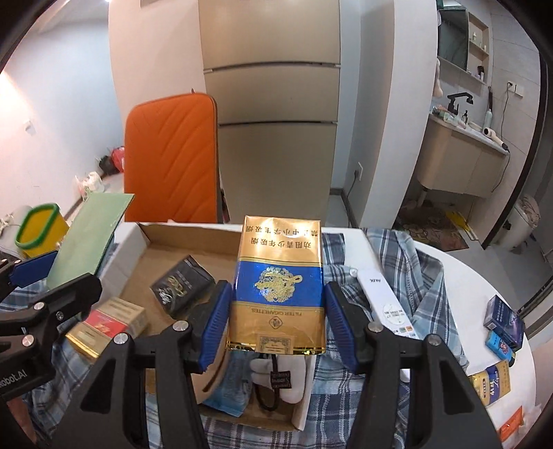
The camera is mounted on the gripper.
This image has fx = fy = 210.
**between point (124,314) and point (371,65) which is further from camera**
point (371,65)

**In this picture, how far from the camera is point (222,375) (meters)?**
roughly 0.120 m

**Tell which is farther away: point (206,296) or point (274,292).**
point (206,296)

**Is point (164,67) more remote from the camera than point (322,122)? True or false?**
true

**What's the as-the-crow-flies distance from point (124,314) to point (164,67) (meters)?**
roughly 1.491 m

